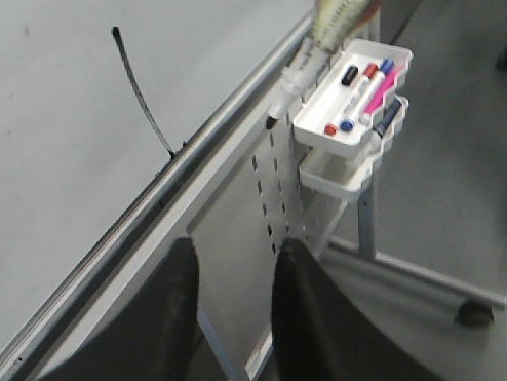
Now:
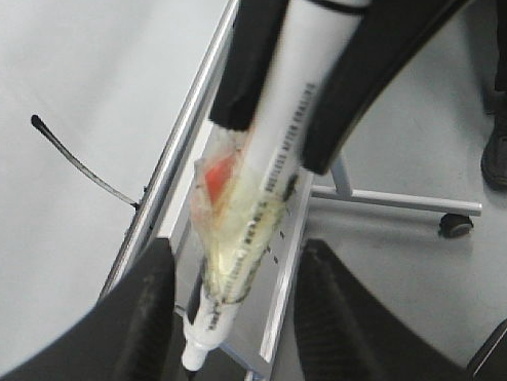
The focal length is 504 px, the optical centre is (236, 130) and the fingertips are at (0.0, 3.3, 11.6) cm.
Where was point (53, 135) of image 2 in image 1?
[125, 52]
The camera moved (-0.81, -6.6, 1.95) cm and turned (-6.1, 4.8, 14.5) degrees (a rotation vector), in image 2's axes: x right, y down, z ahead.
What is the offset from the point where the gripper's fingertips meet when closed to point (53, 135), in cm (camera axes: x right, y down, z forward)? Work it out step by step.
Match in image 1: (125, 52)
Lens distortion: small
With the camera's turn undone = (125, 52) rotated by (6.1, -4.8, -14.5) degrees = (54, 31)
Parallax in y = 31 − 135 = -104 px
Pixels from centre = 31 − 130 = -99 px
Depth = (focal length × move down − pixels from centre × move ahead) / parallax = (504 × (-6.6) − (-99) × 1.95) / (-104) = (-3326.4 − (-193.05)) / (-104) = -3133.35 / (-104) = 30.1 cm
Right of the camera = (x − centre x) × depth / focal length = (53 − 236) × 30.1 / 504 = -10.9 cm
Down from the camera = (y − centre y) × depth / focal length = (135 − 130) × 30.1 / 504 = 0.3 cm
From the fingertips = (right, down, depth) − fingertips = (-10.9, 0.3, 30.1) − (0.0, 3.3, 11.6) = (-10.9, -3.0, 18.5) cm
Is that point where the fingertips would close? no
